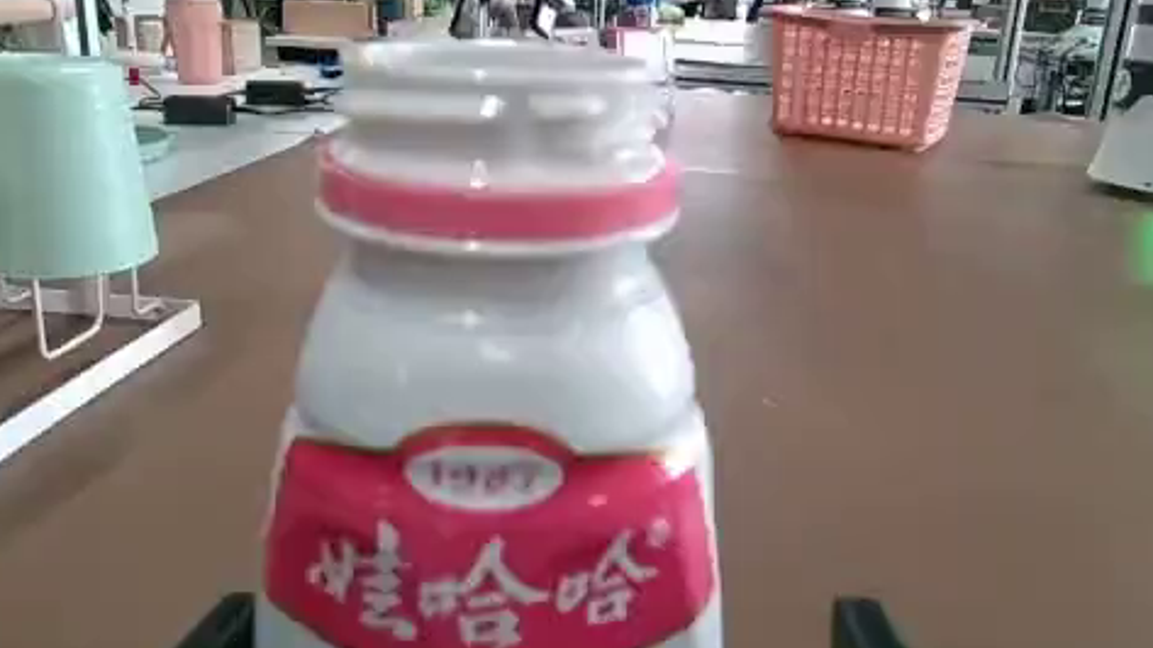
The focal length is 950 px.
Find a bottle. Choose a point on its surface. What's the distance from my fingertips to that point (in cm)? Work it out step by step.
Where the fingertips would meet: at (561, 610), depth ≈ 15.6 cm
Bottle: at (491, 612), depth ≈ 9.3 cm
Forward = object depth − fingertip depth = 9.3 − 15.6 = -6.3 cm
Right of the fingertips ≈ -0.4 cm
Down from the fingertips ≈ -2.0 cm
Straight-line distance = √(forward² + right² + down²) = √((-6.3)² + (-0.4)² + (-2.0)²) = 6.6 cm
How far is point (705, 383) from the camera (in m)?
0.508
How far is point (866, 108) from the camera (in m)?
1.297
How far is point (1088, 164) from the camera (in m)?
1.249
